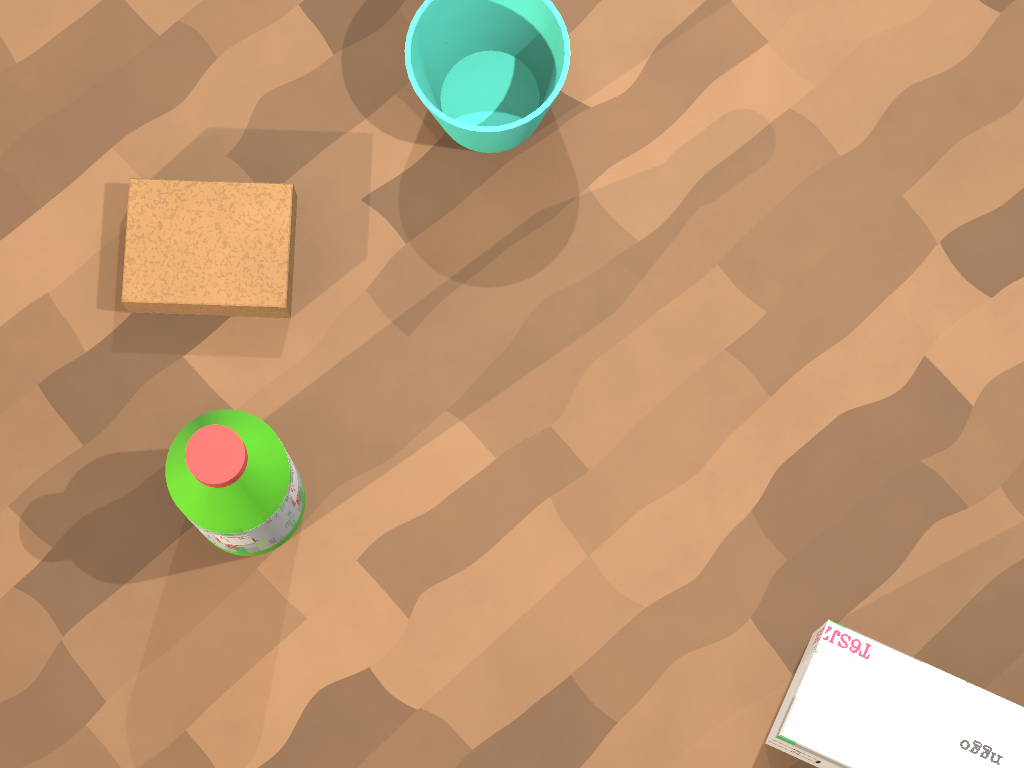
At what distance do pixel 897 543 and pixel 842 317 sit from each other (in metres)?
0.131

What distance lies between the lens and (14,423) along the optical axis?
1471mm

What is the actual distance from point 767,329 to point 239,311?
297 mm

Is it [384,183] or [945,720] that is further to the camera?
[384,183]

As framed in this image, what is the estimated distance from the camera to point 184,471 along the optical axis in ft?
4.364

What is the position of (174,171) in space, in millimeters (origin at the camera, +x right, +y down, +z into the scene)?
(-193, -121, 1497)

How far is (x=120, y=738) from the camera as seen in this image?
1438 millimetres

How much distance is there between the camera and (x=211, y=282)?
4.771 feet

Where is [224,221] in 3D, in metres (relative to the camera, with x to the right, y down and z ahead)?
(-0.160, -0.091, 1.461)

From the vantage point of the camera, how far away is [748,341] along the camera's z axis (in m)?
1.476

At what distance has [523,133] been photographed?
1.453m

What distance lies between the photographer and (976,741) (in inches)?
53.30

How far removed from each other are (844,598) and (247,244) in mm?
385

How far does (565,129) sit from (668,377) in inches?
6.12

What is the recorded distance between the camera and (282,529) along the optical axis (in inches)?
55.79

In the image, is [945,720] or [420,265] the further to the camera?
[420,265]

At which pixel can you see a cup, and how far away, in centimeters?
(487, 67), 150.3 centimeters
